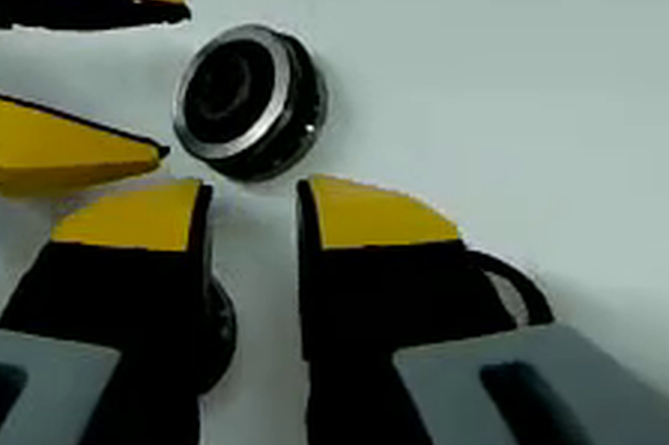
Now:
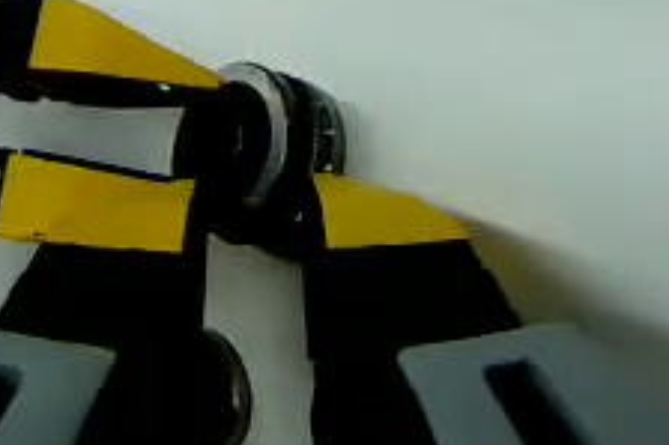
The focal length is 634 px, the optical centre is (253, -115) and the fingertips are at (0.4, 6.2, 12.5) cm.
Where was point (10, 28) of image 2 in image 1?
out of view
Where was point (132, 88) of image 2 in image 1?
[109, 2]
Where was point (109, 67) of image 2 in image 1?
out of view
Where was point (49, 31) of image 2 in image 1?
out of view
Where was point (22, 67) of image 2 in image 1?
out of view
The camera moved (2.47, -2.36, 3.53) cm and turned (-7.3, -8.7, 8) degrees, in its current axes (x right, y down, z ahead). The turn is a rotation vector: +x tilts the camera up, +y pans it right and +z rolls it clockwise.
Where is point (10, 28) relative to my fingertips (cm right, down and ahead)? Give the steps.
Match in image 1: out of view, so can't triangulate
Depth ≈ 14.5 cm
Right of the camera ≈ -6.0 cm
Down from the camera ≈ 3.5 cm
From the fingertips = (right, down, depth) - fingertips = (-6.0, 3.5, 14.5) - (0.4, 6.2, 12.5) = (-6.4, -2.7, 2.0) cm
Is that point where the fingertips would close? no
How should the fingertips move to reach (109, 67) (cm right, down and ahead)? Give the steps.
Match in image 1: out of view, so can't triangulate
Depth ≈ 13.9 cm
Right of the camera ≈ -3.3 cm
Down from the camera ≈ 4.2 cm
From the fingertips = (right, down, depth) - fingertips = (-3.3, 4.2, 13.9) - (0.4, 6.2, 12.5) = (-3.7, -2.0, 1.4) cm
Is that point where the fingertips would close? no
